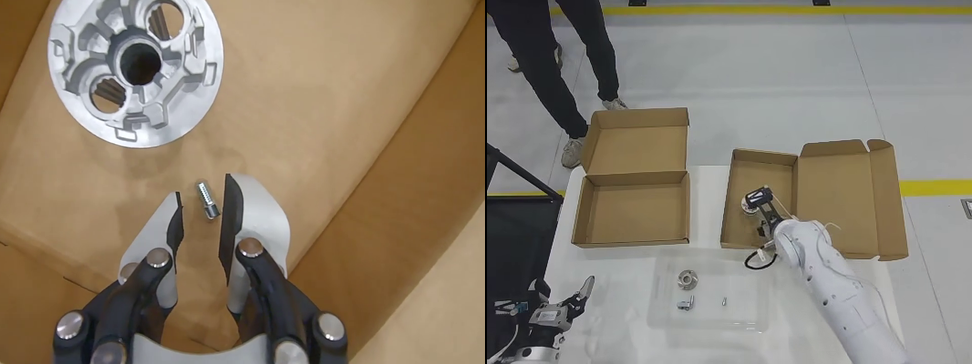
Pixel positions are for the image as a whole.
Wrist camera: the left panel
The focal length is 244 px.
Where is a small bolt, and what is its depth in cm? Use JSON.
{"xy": [206, 204], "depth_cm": 14.2}
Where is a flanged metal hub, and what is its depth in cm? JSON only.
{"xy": [134, 66], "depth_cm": 8.3}
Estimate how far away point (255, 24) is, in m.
0.12
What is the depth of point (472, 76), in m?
0.11
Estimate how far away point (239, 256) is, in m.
0.08
